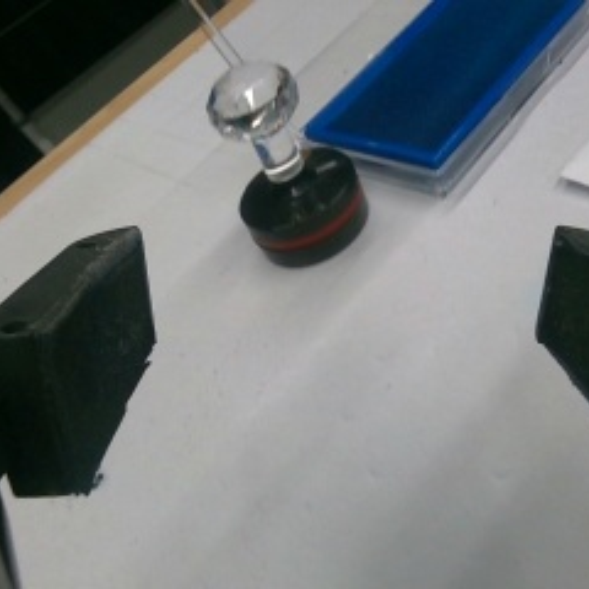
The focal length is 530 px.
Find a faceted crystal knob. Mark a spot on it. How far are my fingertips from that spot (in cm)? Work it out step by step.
Where the fingertips would meet: at (343, 271), depth: about 10.8 cm
Faceted crystal knob: at (251, 104), depth: about 19.0 cm
Forward = object depth - fingertip depth = 19.0 - 10.8 = 8.2 cm
Right of the fingertips: about -2.9 cm
Down from the fingertips: about -6.3 cm
Total distance = sqrt(forward^2 + right^2 + down^2) = sqrt(8.2^2 + (-2.9)^2 + (-6.3)^2) = 10.7 cm
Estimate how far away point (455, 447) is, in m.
0.15
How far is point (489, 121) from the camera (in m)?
0.22
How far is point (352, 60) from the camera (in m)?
0.32
